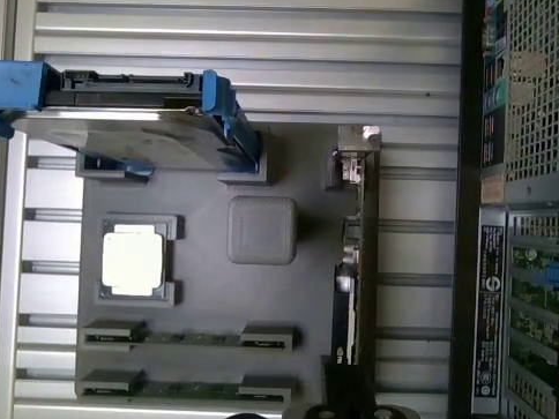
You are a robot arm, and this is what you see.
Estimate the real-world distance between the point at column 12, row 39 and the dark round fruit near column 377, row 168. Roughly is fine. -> I can't answer that: there isn't a dark round fruit in the photo.
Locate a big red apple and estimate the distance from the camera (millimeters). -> There isn't a big red apple in this view.
